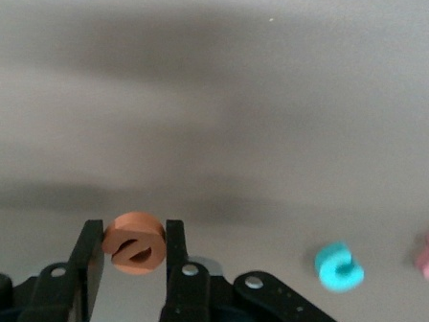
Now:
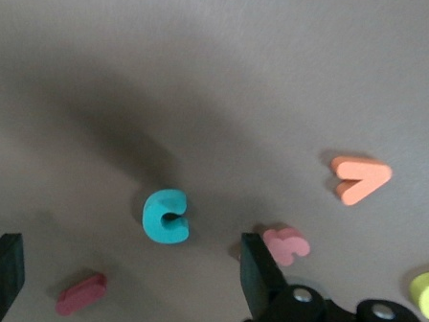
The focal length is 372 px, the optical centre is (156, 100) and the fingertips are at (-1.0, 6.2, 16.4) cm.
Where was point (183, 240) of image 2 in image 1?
[359, 282]
